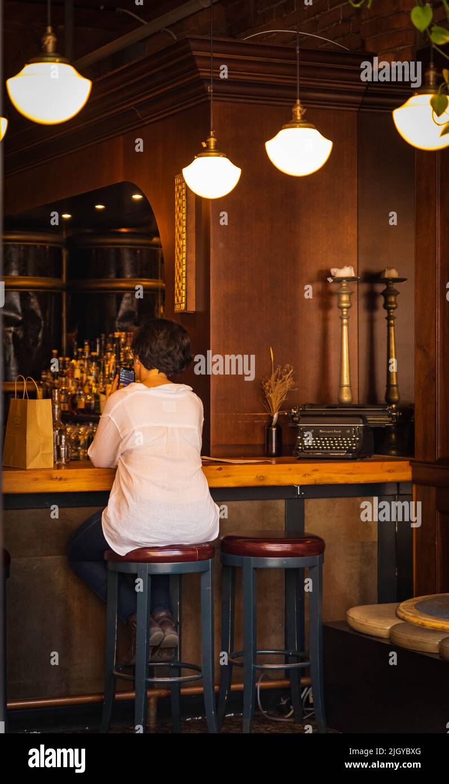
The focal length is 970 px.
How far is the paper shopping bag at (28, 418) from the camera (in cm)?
386.5
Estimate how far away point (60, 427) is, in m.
4.076
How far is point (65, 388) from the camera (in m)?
6.629
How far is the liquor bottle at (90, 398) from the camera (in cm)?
679.3
